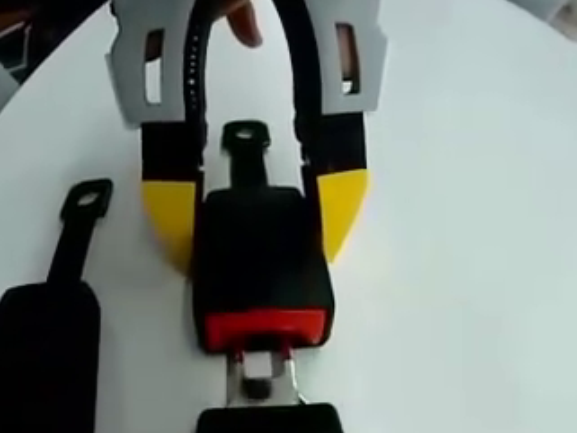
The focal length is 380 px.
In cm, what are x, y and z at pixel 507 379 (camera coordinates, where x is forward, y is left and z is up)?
(14.8, -10.7, -7.1)

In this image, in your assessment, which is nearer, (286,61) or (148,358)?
(148,358)

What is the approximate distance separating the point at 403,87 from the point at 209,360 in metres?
0.29

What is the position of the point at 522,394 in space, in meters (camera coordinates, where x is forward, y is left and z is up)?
(0.144, -0.115, -0.078)

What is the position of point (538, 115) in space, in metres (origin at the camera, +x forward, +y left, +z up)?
(0.352, -0.277, 0.127)

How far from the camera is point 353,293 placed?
0.569 feet

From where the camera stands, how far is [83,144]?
0.24 metres

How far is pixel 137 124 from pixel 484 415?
0.615 feet

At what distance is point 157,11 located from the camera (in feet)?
0.38

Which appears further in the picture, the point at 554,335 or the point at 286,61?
the point at 286,61

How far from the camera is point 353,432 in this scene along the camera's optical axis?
13.0 cm

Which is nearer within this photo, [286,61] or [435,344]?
[435,344]

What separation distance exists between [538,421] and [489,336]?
5.0 centimetres

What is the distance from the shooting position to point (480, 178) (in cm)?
24.9

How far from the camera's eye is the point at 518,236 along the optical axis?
8.45 inches

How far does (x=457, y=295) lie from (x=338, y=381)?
0.08 metres

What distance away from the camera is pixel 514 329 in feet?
0.55

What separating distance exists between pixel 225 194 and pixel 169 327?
66mm

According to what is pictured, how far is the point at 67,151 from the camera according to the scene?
9.37 inches

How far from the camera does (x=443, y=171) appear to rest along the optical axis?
0.25m

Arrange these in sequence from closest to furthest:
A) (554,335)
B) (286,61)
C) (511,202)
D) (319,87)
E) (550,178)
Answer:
(319,87), (554,335), (511,202), (550,178), (286,61)

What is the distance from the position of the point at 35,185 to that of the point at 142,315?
5.31 inches

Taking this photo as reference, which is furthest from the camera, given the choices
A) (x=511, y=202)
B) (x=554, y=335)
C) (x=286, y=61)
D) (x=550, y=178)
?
(x=286, y=61)
